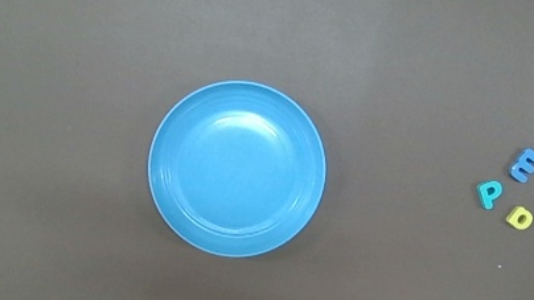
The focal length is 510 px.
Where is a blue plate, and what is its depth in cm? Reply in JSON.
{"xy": [235, 151], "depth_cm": 58.4}
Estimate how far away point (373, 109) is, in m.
0.58
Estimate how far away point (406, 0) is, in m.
0.56
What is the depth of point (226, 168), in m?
0.59
